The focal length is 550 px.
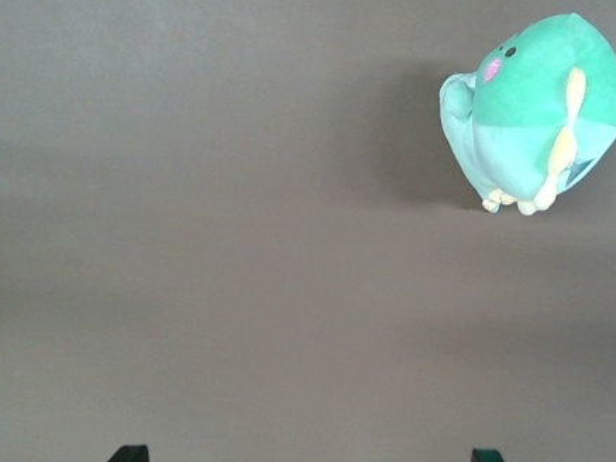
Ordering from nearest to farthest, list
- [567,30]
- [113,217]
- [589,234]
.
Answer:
[567,30] < [589,234] < [113,217]

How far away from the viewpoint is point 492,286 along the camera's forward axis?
0.557 metres

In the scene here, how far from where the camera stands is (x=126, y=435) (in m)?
0.637

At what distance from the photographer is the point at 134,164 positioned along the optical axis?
573 millimetres

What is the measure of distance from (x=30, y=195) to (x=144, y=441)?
30.2 centimetres

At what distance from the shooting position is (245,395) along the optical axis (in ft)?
2.003

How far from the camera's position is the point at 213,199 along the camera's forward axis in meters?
0.572

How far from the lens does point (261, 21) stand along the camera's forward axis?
53.3cm

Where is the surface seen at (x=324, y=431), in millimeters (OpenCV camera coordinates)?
(19, 229, 609)

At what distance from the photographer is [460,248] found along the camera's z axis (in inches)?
21.78

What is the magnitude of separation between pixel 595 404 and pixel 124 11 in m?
0.634

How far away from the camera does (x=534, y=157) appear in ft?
1.195

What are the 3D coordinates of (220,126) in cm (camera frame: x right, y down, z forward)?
(-8.6, -10.4, 55.7)

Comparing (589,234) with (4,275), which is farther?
(4,275)

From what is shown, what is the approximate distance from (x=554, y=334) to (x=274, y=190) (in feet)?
1.095

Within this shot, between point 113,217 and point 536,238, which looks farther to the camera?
point 113,217

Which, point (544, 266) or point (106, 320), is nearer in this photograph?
point (544, 266)

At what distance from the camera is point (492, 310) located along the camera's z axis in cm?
56.1

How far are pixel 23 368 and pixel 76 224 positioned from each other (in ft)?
0.611

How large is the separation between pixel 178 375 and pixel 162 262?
0.131 m

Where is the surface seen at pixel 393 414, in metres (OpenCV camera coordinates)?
(0.096, 0.207, 0.596)

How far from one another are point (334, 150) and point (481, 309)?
226 mm

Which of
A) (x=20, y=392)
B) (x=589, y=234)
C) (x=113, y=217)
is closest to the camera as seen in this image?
(x=589, y=234)
